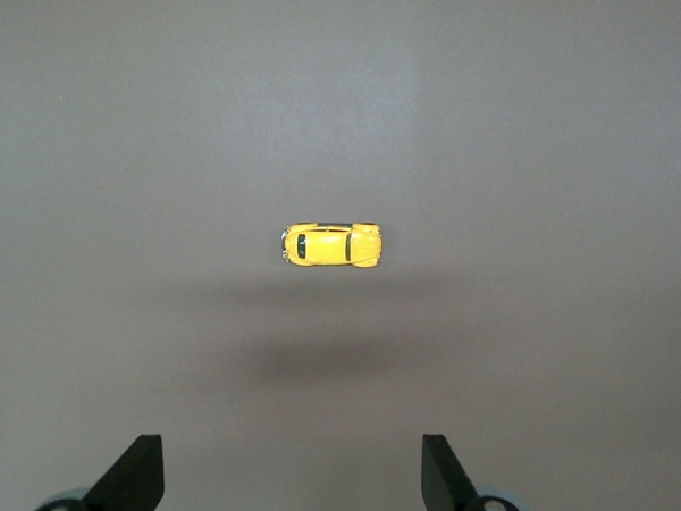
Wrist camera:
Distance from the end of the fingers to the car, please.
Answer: Approximately 31.7 cm.
